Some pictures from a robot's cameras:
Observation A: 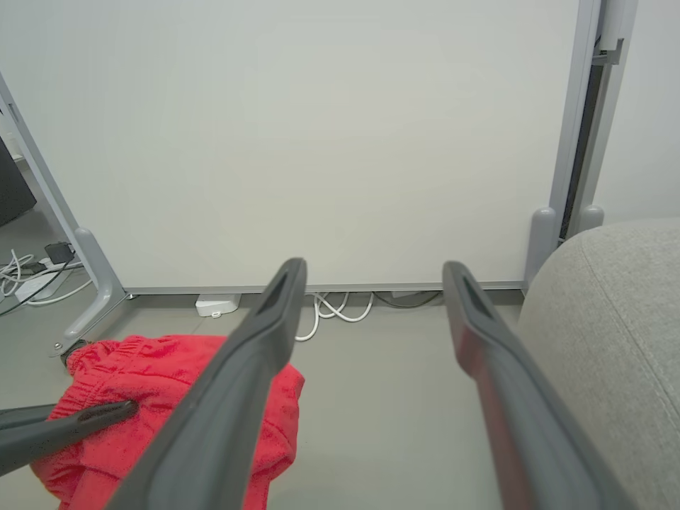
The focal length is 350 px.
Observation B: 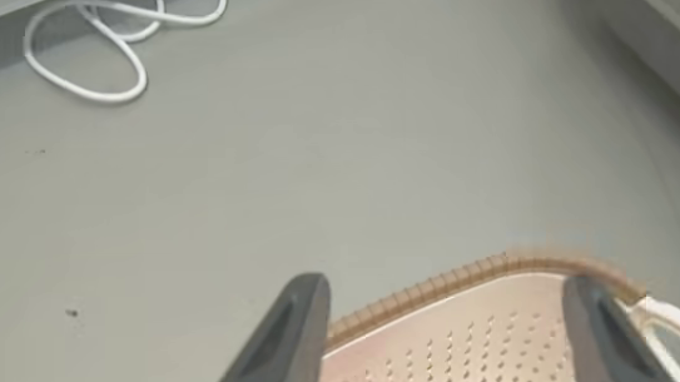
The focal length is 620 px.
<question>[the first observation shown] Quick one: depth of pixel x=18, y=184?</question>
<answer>around 181.7 centimetres</answer>
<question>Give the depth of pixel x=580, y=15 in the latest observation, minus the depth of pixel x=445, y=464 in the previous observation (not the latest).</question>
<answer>14.0 centimetres</answer>
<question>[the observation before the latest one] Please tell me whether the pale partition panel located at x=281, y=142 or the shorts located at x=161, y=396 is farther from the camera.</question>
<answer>the pale partition panel</answer>
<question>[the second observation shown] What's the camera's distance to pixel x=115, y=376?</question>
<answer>around 45.5 centimetres</answer>
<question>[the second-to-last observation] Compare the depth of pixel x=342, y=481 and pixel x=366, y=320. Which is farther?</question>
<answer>pixel x=366, y=320</answer>
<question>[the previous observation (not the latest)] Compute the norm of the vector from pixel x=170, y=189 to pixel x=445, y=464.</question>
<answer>around 68.5 centimetres</answer>
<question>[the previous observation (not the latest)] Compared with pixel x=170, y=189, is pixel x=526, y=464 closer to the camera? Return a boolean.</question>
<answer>true</answer>
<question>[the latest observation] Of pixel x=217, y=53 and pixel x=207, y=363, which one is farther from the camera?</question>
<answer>pixel x=217, y=53</answer>
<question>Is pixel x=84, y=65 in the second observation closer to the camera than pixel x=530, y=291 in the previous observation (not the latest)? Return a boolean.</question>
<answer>false</answer>
